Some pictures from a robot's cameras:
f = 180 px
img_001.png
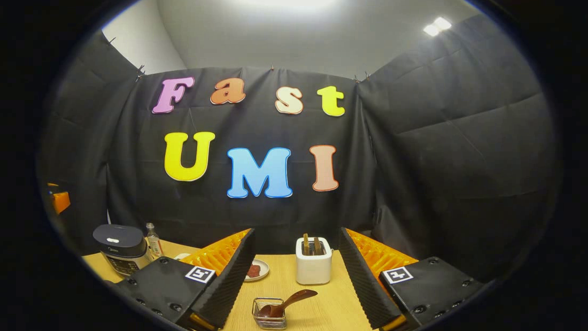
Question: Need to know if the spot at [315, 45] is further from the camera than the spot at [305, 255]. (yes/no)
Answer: yes

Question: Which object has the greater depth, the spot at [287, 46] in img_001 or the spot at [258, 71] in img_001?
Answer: the spot at [287, 46] in img_001

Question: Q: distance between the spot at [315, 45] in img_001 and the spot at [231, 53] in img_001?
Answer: 148.0cm

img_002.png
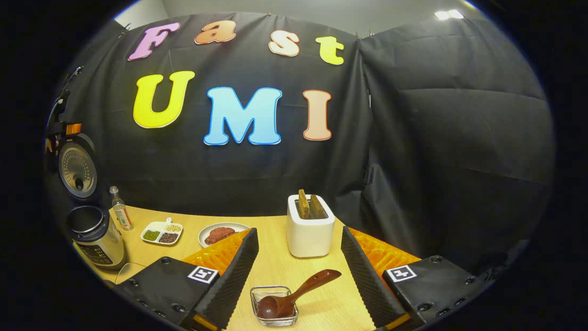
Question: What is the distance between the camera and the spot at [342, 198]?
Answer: 100.5cm

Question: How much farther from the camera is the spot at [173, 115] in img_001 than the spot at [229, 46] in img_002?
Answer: 23.5cm

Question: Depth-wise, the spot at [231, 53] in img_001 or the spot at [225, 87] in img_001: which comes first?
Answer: the spot at [225, 87] in img_001

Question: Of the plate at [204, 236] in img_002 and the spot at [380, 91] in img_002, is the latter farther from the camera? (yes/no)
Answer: yes

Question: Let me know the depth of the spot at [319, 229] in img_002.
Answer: 41.7cm

